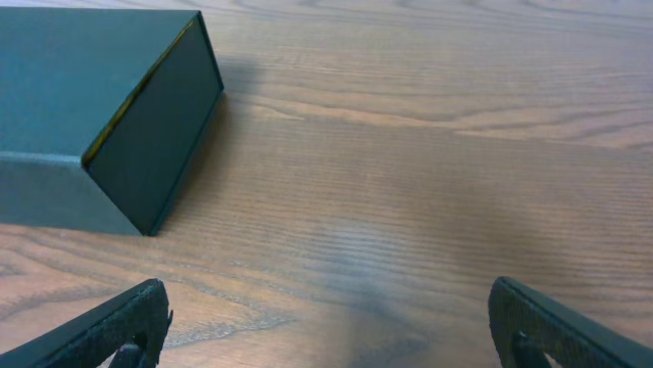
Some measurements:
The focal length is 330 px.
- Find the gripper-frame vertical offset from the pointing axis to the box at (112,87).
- up 39mm
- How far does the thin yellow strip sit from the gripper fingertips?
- 161mm
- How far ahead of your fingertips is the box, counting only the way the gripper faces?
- 145mm
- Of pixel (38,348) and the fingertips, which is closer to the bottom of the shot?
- pixel (38,348)
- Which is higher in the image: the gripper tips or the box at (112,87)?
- the box at (112,87)
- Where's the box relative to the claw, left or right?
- left
